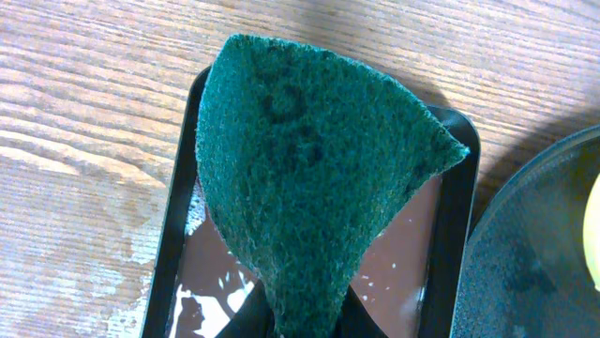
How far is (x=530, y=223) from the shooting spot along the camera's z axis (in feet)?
0.78

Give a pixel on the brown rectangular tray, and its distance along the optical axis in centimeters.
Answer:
(412,253), 22.1 centimeters

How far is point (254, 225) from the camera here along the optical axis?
0.229 ft

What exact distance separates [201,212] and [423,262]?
162 millimetres

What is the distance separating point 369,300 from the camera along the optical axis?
21.8 centimetres

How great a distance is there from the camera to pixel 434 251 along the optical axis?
21.8cm

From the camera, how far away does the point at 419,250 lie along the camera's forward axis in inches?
8.70

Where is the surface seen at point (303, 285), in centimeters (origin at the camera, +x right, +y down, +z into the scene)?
(0.0, 2.4, 6.4)

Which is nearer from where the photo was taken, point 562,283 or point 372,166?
point 372,166

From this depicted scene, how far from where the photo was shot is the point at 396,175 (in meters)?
0.07

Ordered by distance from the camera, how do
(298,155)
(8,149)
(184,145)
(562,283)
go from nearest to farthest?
(298,155) < (184,145) < (8,149) < (562,283)

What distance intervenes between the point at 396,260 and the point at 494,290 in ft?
0.28

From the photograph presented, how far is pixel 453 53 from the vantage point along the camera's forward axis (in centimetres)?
24.2

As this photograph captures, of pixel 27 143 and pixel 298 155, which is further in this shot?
pixel 27 143

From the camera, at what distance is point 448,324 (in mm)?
191

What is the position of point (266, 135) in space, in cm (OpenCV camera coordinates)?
(-0.8, -0.7, 6.6)
